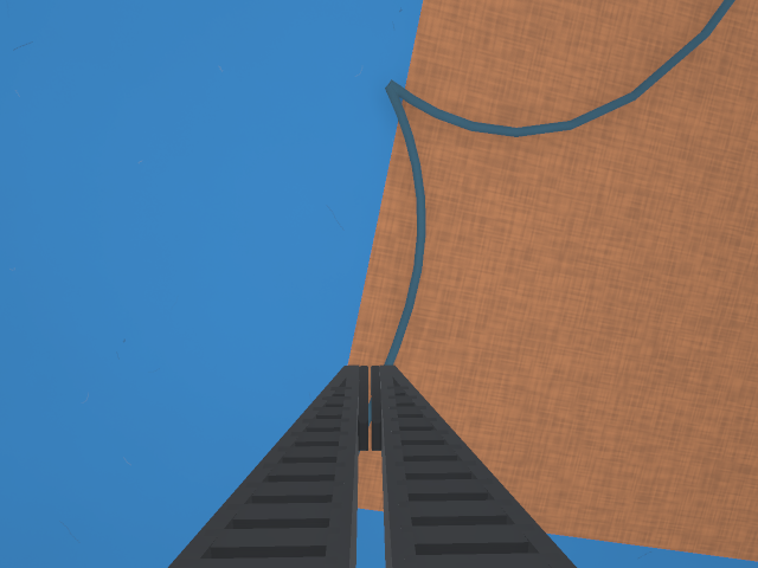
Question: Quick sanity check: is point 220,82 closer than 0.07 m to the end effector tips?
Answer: No.

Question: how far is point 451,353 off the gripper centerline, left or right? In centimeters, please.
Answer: Probably 3.9 cm to the right.

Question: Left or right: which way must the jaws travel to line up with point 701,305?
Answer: The answer is right.

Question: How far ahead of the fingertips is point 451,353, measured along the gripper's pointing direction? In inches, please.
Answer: About 3.9 in, forward only.

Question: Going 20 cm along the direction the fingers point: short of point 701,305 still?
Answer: No.

